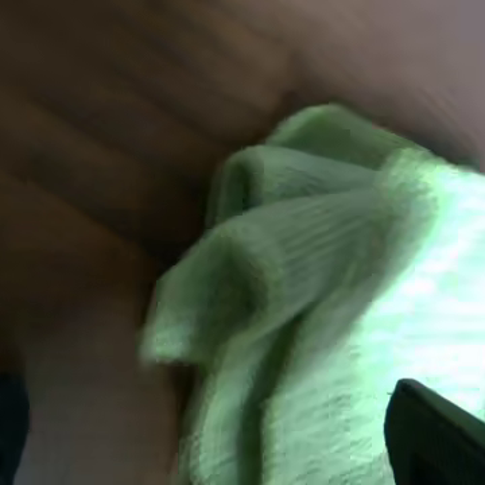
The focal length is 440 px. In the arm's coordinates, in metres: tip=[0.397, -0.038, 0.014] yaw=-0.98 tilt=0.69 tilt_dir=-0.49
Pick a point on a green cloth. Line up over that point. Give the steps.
Green cloth: pixel (348, 287)
Spot straight below the gripper: (140, 357)
Offset right in the image ≈ 0.043 m
Offset up in the image ≈ 0.019 m
Image right, in the arm's axes = (cos(yaw), sin(yaw)) = (cos(-0.98), sin(-0.98)) = (0.557, -0.830)
Image up, in the arm's axes = (-sin(yaw), cos(yaw)) = (0.830, 0.557)
Move = offset right × image right + offset up × image up = 0.043 × (0.557, -0.830) + 0.019 × (0.830, 0.557) = (0.040, -0.025) m
New position = tip + move = (0.397, -0.038) + (0.040, -0.025) = (0.437, -0.063) m
Length of the move = √(0.040² + (-0.025)²) = 0.047 m
Lined up before moving (within 0.02 m)? 0.047 ≥ 0.02, so no
